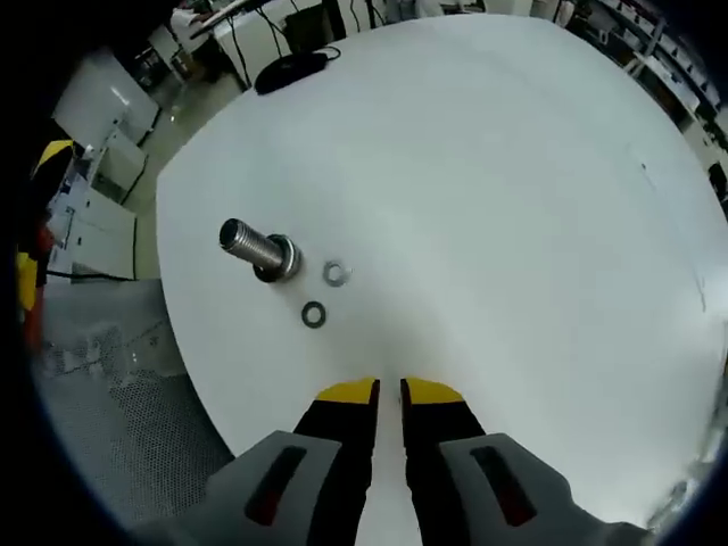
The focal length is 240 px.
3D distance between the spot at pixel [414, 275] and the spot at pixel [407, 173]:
3.2in
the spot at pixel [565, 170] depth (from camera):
6.4in
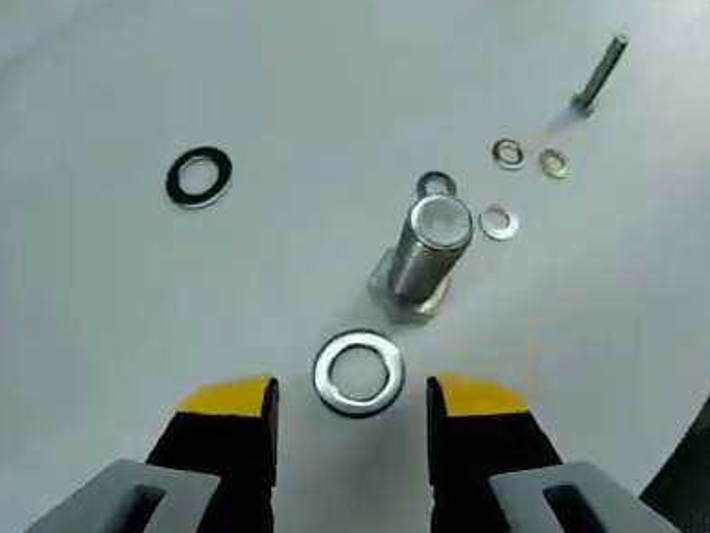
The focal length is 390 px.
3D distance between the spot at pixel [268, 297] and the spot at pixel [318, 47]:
6.3in
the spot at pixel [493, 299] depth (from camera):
6.5in
